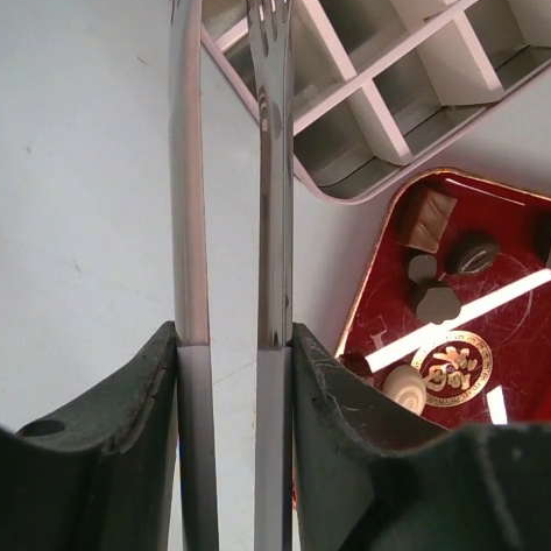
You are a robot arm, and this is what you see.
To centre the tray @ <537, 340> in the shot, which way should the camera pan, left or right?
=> right
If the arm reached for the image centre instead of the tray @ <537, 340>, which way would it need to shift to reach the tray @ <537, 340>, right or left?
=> right
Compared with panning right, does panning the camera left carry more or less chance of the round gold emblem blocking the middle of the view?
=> less
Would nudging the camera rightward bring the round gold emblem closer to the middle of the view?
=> yes
